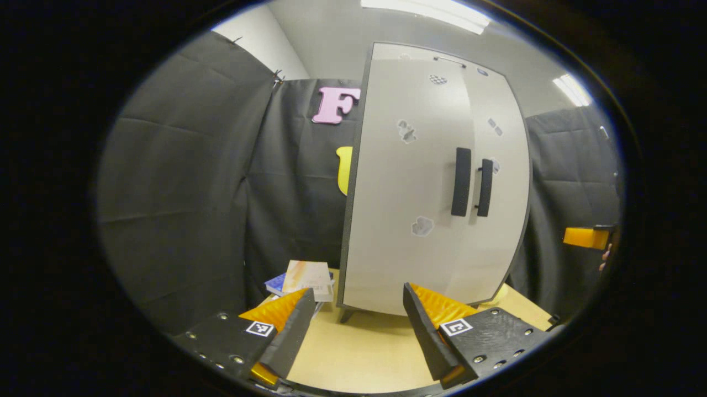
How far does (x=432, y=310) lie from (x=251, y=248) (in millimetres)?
1220

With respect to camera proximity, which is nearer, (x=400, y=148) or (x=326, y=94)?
(x=400, y=148)

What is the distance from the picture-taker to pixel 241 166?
89.4 centimetres

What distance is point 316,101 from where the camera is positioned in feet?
3.290

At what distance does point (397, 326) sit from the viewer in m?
0.545

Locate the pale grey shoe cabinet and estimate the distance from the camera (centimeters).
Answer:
(431, 182), 37.4 centimeters

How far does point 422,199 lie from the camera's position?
0.384m

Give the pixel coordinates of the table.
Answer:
(364, 353)

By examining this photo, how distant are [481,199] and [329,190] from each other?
80.3cm

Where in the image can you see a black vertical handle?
(461, 182)

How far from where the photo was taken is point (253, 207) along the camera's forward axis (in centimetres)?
98.9

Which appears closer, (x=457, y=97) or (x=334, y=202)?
(x=457, y=97)

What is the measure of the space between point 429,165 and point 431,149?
0.046 metres

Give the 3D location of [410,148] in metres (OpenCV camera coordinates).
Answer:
(0.132, -0.139, 0.382)

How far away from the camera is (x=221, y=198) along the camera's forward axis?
76.7cm

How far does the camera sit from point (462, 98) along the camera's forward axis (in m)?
0.331

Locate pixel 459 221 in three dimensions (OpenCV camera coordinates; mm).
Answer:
(253, 59, 366)

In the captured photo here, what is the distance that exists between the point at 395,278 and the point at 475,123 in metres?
0.515

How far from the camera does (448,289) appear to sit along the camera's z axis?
1.255 feet

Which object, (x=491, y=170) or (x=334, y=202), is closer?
(x=491, y=170)
